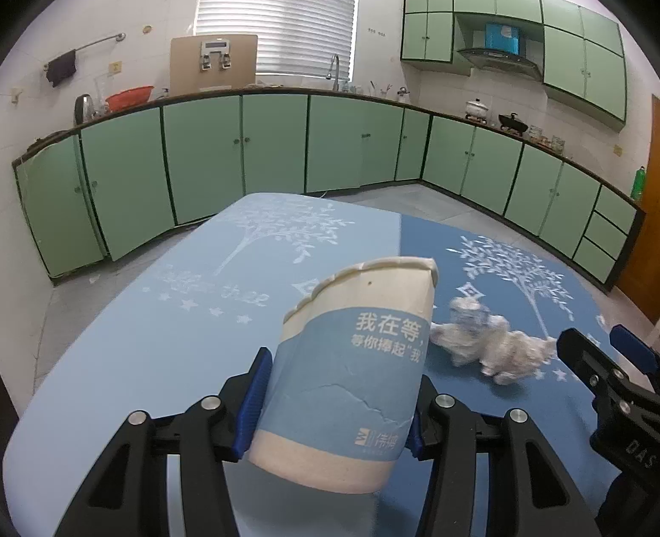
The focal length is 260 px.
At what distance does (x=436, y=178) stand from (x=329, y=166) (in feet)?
3.90

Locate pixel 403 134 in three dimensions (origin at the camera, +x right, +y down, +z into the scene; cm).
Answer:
(62.5, -115.5, 196.1)

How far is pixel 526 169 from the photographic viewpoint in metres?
1.51

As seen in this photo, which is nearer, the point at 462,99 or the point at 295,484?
the point at 295,484

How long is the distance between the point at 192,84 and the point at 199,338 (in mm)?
1578

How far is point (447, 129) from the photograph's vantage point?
6.462 ft

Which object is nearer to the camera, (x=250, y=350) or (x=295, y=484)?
(x=295, y=484)

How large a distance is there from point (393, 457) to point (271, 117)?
5.179ft

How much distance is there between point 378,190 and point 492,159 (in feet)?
3.43

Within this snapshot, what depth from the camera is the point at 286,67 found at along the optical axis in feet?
5.12

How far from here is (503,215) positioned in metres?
1.82

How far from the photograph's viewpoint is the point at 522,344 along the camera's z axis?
0.459ft

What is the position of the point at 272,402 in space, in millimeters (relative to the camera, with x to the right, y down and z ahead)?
(-18, 42, 73)

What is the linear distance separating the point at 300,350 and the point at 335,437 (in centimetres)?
3.0

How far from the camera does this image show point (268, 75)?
5.020 ft

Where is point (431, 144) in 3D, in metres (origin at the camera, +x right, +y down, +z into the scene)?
(0.969, -1.200, 2.168)

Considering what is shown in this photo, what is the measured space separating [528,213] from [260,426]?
2.31 metres

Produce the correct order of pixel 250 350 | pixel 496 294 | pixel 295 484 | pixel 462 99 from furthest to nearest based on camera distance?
pixel 462 99 → pixel 496 294 → pixel 250 350 → pixel 295 484

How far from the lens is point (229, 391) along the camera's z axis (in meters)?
0.08

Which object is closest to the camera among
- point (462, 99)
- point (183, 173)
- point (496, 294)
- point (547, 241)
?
point (496, 294)

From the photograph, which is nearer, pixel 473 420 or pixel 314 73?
pixel 473 420

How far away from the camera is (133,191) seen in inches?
38.52

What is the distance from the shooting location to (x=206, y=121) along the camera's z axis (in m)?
1.08
